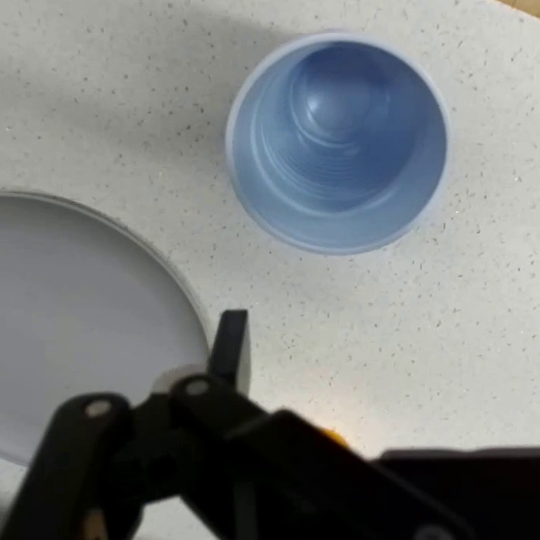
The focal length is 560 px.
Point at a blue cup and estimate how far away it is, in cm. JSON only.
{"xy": [337, 143], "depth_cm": 34.1}
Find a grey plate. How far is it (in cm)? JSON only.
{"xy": [30, 318], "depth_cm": 44.0}
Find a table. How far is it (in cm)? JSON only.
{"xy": [481, 272], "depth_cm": 39.2}
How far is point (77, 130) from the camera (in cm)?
37.2
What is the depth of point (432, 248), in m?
0.39
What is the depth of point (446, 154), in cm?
23.2
